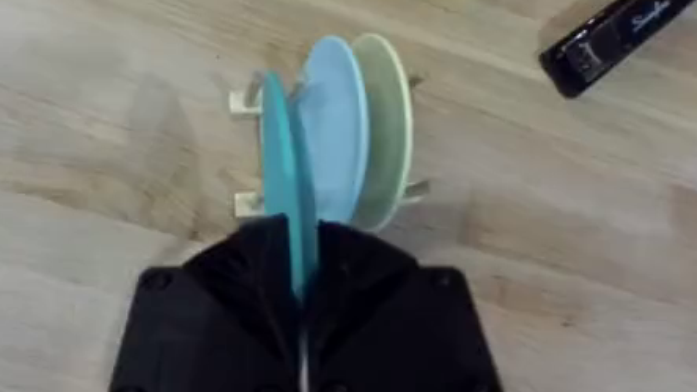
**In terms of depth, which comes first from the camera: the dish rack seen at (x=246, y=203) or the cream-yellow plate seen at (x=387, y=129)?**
The cream-yellow plate

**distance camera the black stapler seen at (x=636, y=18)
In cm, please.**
39.9 cm

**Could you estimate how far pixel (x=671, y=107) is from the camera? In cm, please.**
47.4 cm

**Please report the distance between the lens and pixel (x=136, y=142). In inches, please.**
14.6 in

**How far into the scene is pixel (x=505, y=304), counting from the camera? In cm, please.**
42.3 cm

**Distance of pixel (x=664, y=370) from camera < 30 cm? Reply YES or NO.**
NO

